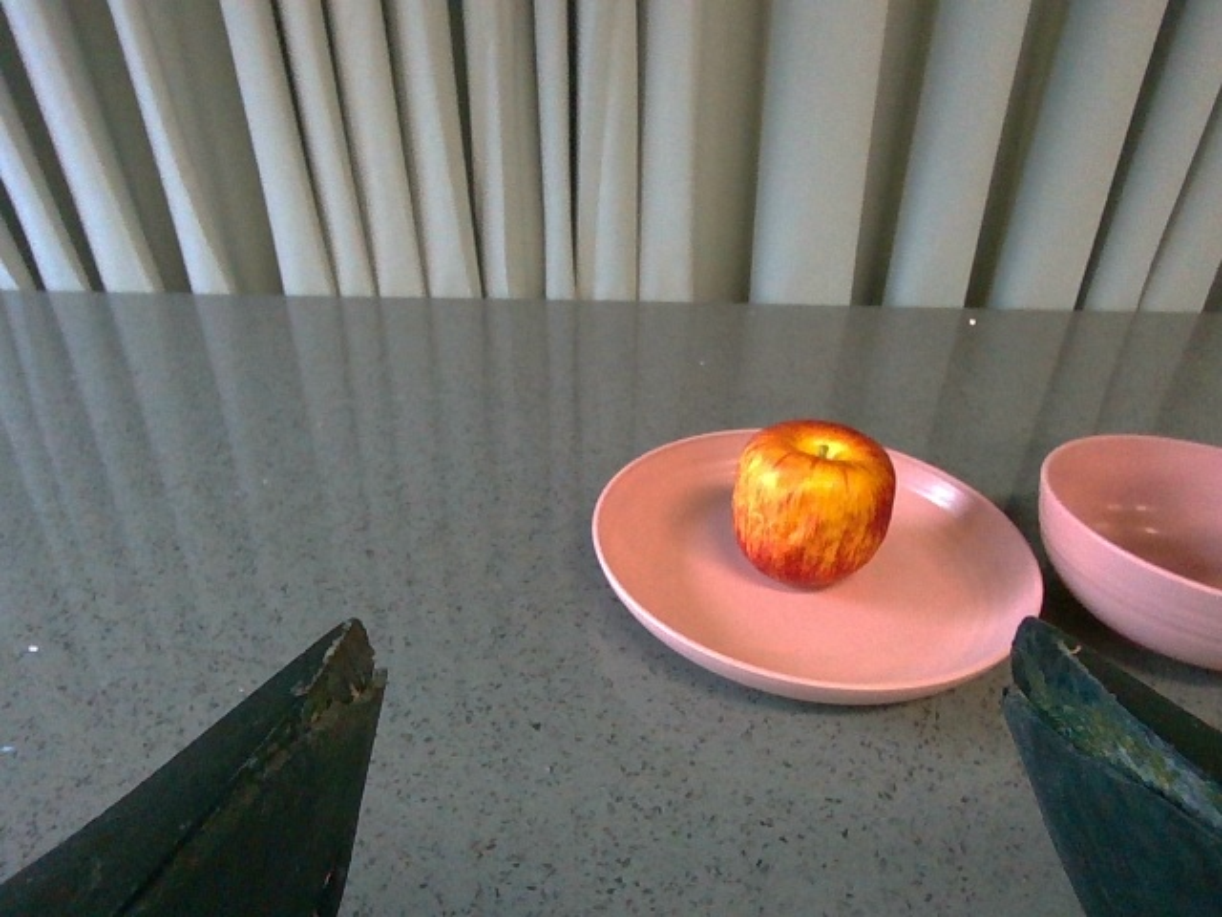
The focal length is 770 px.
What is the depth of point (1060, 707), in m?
0.087
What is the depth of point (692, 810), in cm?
24.7
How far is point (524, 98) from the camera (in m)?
0.633
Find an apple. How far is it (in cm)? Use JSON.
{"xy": [812, 501], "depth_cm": 30.6}
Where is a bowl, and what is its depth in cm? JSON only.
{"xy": [1131, 505], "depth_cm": 36.8}
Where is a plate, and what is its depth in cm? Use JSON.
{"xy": [927, 616], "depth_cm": 32.6}
